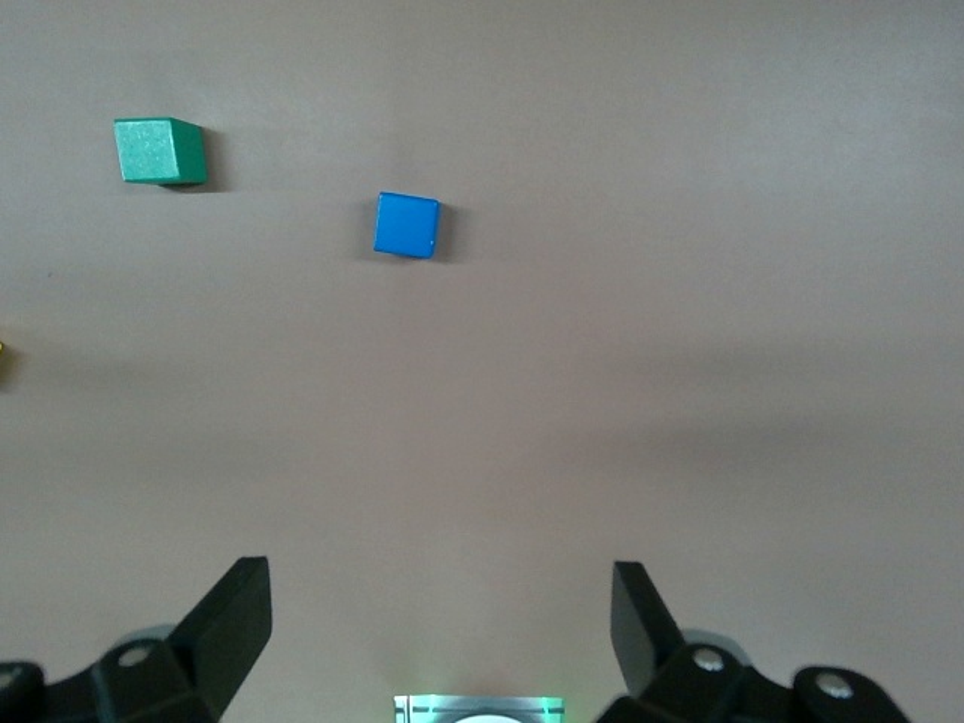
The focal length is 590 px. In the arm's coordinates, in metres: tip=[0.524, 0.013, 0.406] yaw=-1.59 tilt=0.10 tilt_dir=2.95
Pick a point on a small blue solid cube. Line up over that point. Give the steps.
Small blue solid cube: at (405, 225)
Going straight down, the gripper lands at: (477, 333)
Gap right in the picture ≈ -0.058 m
Gap up in the picture ≈ 0.103 m
Picture right, in the arm's axes = (cos(yaw), sin(yaw)) = (cos(-1.59), sin(-1.59)) = (-0.019, -1.000)
Picture up, in the arm's axes = (-sin(yaw), cos(yaw)) = (1.000, -0.019)
Move = gap right × picture right + gap up × picture up = -0.058 × (-0.019, -1.000) + 0.103 × (1.000, -0.019) = (0.104, 0.056) m
New position = tip + move = (0.524, 0.013) + (0.104, 0.056) = (0.628, 0.069) m
Length of the move = √(0.104² + 0.056²) = 0.118 m
Already lined up (within 0.02 m)? 0.118 ≥ 0.02, so no
